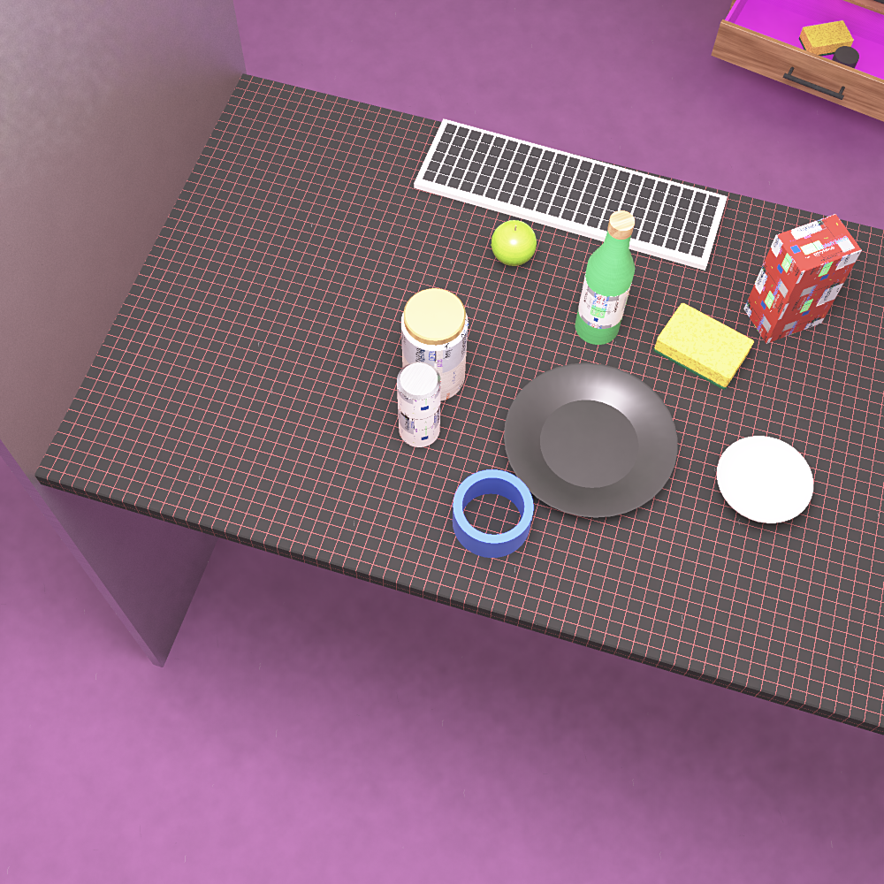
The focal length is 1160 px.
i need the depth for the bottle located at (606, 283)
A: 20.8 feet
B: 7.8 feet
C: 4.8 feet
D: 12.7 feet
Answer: C
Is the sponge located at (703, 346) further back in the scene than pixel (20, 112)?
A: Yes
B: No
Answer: A
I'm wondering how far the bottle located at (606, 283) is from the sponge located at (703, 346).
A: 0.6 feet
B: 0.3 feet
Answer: A
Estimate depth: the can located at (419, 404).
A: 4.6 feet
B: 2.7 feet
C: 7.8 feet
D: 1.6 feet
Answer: A
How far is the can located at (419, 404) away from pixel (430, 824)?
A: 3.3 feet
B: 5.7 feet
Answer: A
